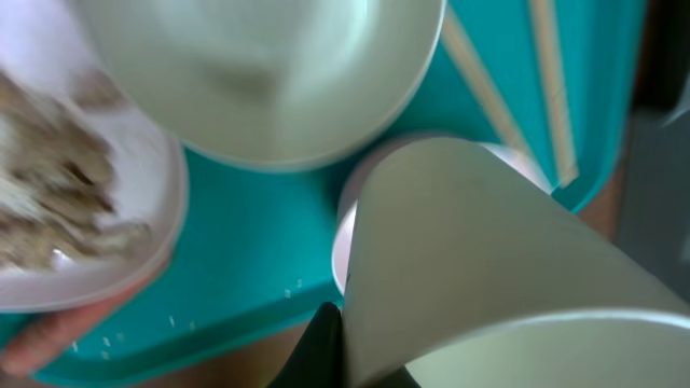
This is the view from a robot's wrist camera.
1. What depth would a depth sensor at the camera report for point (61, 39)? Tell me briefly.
Close to 14 centimetres.
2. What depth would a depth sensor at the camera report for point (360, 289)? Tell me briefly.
Close to 9 centimetres.
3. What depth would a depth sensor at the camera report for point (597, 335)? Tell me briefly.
Close to 9 centimetres.
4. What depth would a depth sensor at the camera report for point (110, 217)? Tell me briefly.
Close to 19 centimetres.
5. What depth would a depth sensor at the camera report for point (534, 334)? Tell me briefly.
Close to 11 centimetres.
